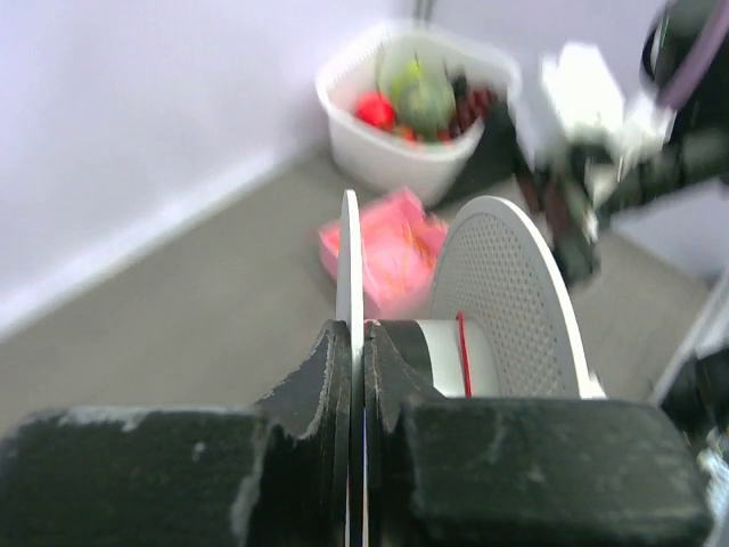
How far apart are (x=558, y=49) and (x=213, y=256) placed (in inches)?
26.71

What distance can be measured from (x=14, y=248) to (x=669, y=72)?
2.381ft

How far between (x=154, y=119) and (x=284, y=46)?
9.37 inches

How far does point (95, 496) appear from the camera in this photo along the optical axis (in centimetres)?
3.0

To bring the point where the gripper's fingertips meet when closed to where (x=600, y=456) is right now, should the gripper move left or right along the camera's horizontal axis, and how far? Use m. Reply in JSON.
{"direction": "right", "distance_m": 0.020}

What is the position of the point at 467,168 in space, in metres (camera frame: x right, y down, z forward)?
(0.074, -0.078, 0.322)

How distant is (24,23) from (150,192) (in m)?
0.274

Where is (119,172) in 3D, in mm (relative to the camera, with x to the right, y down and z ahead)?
(-352, -147, 634)

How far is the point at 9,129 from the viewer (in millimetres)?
500

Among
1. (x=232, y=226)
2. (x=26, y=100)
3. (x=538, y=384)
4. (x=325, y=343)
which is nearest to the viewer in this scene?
(x=325, y=343)

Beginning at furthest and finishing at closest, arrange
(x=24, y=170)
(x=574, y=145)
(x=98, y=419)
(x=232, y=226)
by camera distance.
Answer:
(x=232, y=226)
(x=24, y=170)
(x=574, y=145)
(x=98, y=419)

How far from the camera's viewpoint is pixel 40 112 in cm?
51.2

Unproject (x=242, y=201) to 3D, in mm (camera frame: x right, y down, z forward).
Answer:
(-219, -132, 791)

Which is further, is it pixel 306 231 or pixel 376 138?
pixel 306 231

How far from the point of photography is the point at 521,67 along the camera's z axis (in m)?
0.825

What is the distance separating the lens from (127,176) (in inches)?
25.42

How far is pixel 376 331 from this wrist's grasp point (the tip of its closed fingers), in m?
0.021

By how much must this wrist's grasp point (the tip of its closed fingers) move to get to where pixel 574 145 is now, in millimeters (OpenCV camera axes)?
(100, -79, 56)

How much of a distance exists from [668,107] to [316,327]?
0.511 metres

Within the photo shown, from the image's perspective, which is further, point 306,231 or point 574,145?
point 306,231

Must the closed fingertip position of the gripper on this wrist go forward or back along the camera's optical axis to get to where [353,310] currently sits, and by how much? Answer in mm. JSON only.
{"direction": "back", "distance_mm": 21}

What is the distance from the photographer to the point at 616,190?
0.879ft

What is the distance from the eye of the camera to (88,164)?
59.2cm

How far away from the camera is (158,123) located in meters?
0.632

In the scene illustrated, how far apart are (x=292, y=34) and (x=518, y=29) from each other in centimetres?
40.2

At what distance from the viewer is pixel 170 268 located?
2.296 ft

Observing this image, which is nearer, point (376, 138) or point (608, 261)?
point (376, 138)
